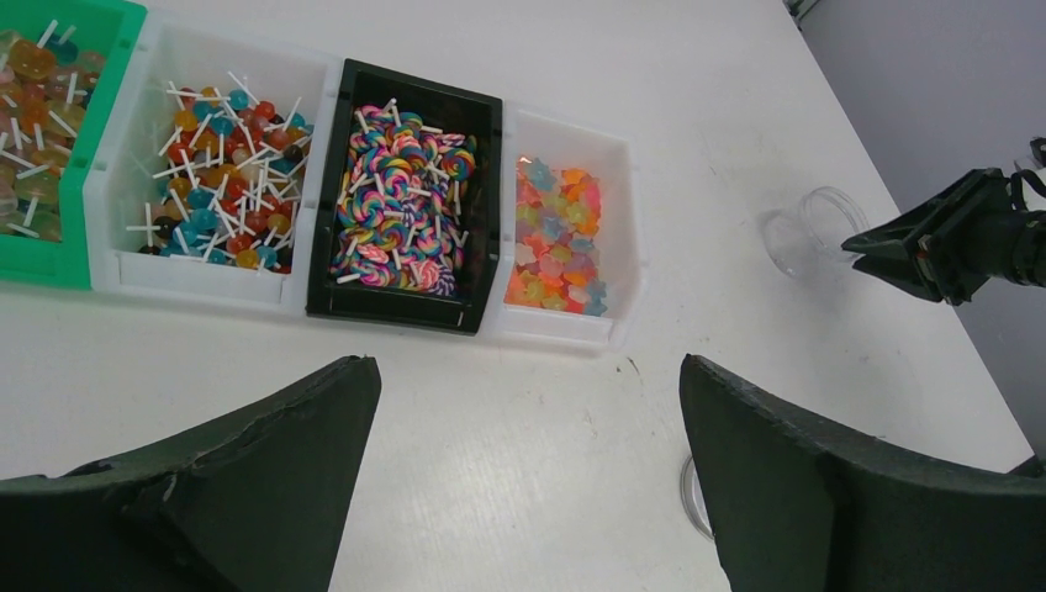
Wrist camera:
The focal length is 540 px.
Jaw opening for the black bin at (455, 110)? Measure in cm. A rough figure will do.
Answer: 12cm
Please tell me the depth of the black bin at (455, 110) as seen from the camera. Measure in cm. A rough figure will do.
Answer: 42cm
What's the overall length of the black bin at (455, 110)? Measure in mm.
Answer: 183mm
